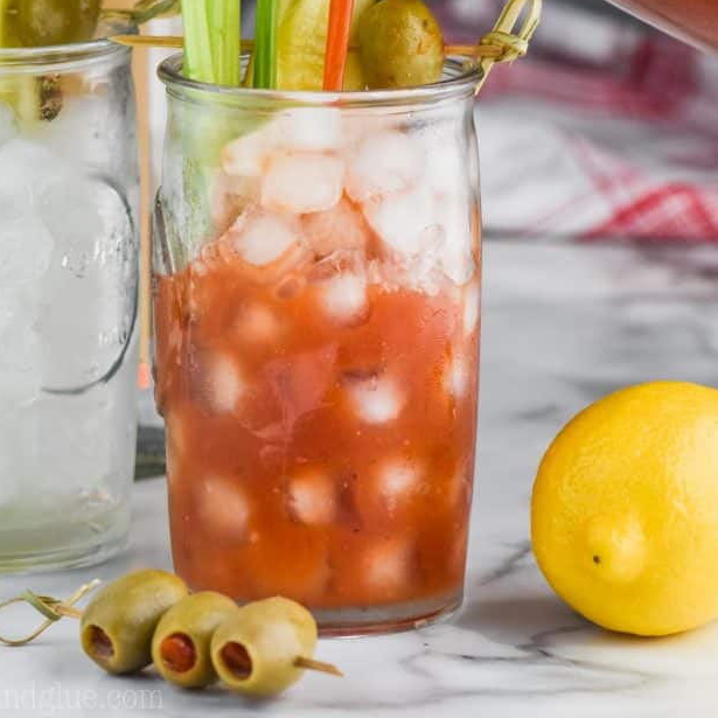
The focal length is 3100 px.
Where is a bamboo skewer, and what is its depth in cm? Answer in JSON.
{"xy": [481, 51], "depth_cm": 79.3}
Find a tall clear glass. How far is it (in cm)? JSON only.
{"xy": [321, 346], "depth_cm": 74.1}
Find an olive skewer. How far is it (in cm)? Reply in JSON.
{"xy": [183, 633], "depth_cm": 71.5}
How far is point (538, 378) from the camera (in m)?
0.975
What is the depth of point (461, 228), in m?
0.759
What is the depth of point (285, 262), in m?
0.740
